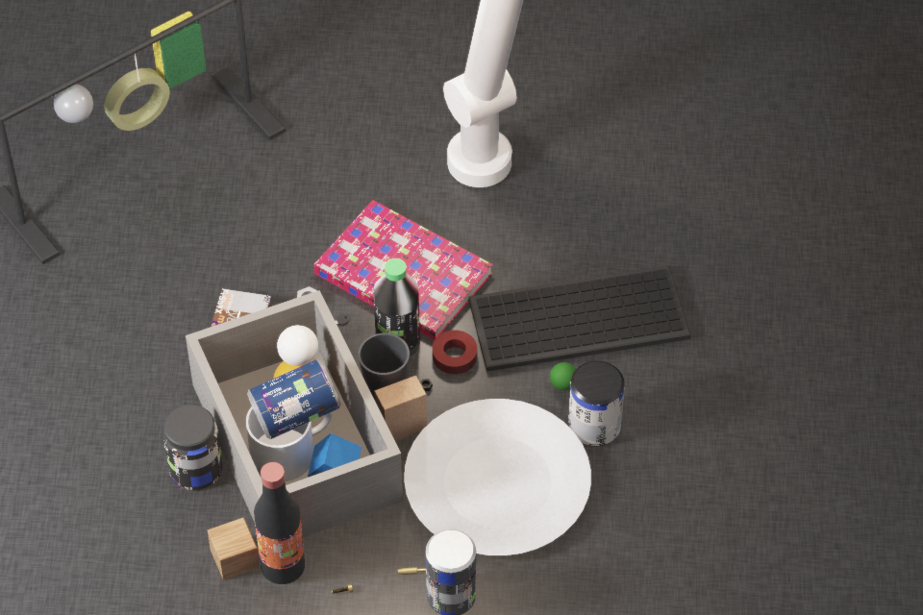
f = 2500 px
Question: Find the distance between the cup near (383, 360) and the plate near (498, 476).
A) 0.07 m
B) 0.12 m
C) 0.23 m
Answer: C

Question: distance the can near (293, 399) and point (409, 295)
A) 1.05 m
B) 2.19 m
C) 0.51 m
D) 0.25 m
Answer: D

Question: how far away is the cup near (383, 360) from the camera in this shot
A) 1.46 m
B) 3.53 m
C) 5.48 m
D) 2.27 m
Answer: B

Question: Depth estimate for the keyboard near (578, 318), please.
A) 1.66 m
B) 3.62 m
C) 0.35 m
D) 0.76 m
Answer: B

